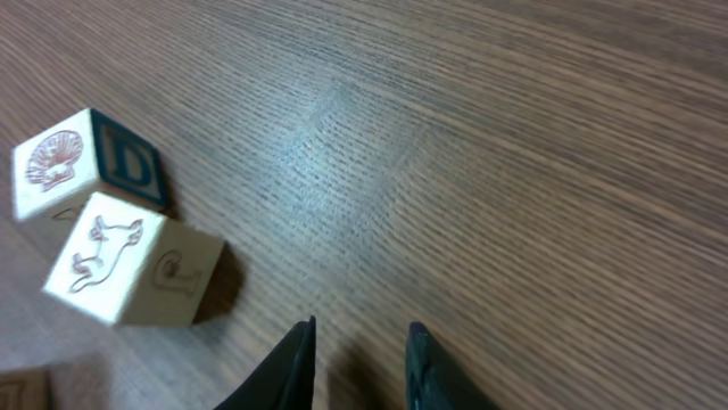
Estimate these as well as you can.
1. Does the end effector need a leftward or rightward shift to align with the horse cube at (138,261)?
left
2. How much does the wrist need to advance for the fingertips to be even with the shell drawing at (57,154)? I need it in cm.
3.9 centimeters
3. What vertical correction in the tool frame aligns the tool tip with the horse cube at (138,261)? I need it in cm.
up by 1.7 centimeters
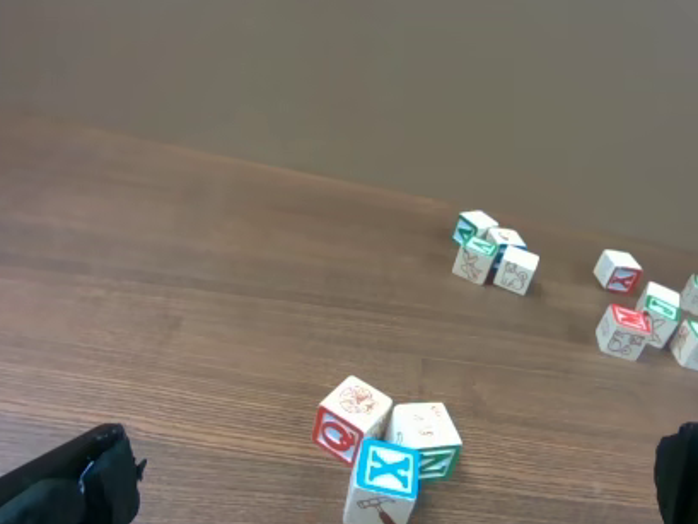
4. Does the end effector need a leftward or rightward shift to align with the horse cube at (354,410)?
left
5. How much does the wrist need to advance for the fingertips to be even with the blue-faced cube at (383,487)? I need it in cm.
11.3 centimeters
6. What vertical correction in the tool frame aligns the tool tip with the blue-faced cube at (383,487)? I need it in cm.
down by 13.7 centimeters
